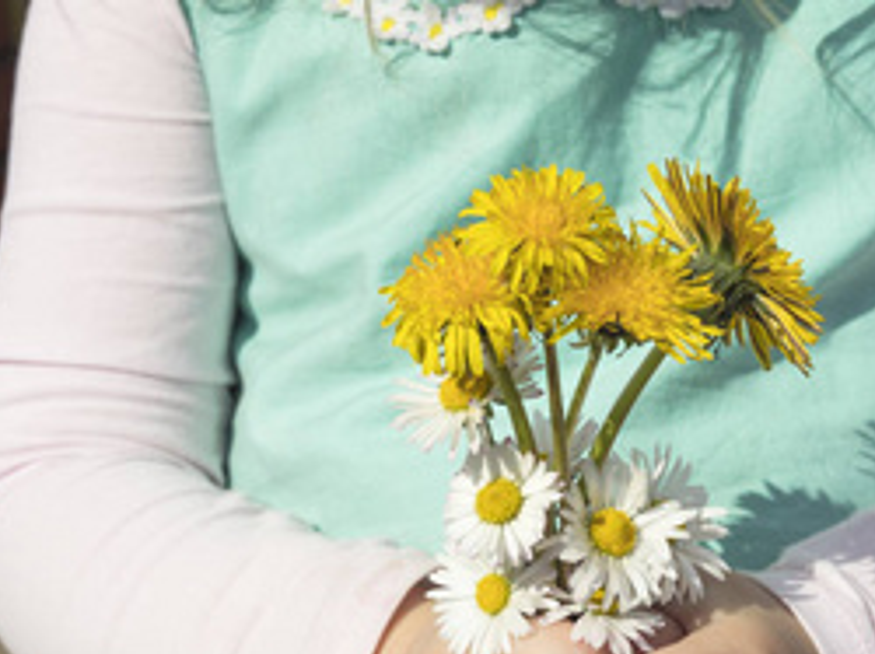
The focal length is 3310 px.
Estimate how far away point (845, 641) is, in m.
0.696
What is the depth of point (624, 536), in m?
0.627
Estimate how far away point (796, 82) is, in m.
0.771
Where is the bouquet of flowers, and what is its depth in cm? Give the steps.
Location: (554, 456)
Edge pixels: (509, 652), (652, 169)
Span in the image = sqrt((652 - 509)^2 + (652 - 169)^2) = 504 px
Physical span ≈ 9.5 cm
Distance from the camera = focal length * physical span / span in the image = 3310 * 9.5 / 504 = 62.4 cm
